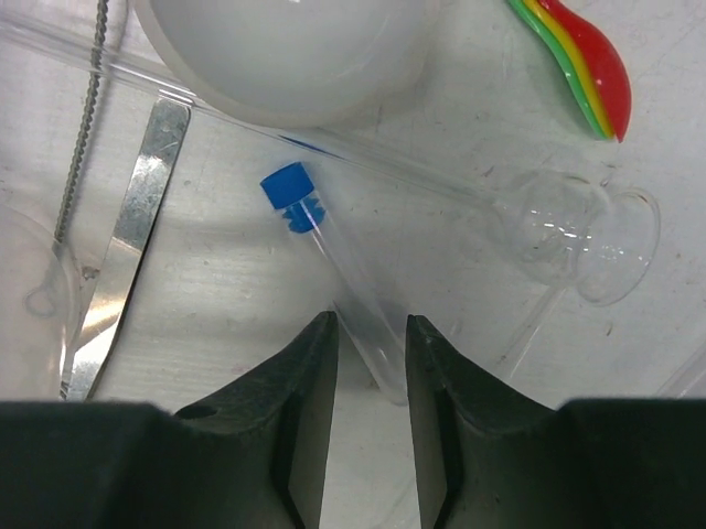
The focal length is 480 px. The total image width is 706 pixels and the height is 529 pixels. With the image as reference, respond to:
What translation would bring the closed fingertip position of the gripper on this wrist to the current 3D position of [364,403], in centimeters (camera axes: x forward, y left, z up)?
(1.3, 0.2, -2.9)

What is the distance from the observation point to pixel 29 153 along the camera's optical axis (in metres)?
0.130

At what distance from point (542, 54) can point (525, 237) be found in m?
0.052

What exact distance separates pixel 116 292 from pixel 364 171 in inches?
3.18

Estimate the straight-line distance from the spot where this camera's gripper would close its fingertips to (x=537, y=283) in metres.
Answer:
0.055

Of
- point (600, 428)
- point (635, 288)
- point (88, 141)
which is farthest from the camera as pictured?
point (635, 288)

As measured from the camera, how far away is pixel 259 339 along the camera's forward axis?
152 mm

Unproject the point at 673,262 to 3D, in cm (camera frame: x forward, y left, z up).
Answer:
(15.0, -10.5, 0.1)

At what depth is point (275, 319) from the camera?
0.150 meters

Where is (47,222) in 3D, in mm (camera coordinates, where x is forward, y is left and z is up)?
(136, 84, 12)

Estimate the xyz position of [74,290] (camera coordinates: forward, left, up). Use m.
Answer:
(0.143, 0.081, -0.008)

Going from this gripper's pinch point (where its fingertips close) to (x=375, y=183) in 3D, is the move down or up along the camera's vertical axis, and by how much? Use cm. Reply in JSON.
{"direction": "up", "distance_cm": 4.1}

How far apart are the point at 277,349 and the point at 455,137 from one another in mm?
85

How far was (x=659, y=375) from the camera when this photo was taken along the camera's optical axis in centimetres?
16.5

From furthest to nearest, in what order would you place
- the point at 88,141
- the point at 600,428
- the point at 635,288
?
the point at 635,288 > the point at 88,141 > the point at 600,428

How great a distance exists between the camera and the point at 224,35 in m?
0.108

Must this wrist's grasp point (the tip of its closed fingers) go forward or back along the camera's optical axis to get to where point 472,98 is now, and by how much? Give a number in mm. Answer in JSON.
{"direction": "back", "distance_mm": 19}

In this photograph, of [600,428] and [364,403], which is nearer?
[600,428]

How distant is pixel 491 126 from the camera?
13.3cm

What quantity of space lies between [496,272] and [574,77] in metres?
0.060

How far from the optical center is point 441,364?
0.098 meters

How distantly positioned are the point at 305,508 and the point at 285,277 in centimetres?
7.4

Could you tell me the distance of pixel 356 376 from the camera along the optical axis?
0.159 metres

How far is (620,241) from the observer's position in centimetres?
14.7

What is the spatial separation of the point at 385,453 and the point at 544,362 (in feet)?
0.212

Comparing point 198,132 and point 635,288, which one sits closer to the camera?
point 198,132

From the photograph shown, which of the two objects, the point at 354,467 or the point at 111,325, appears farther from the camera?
the point at 354,467
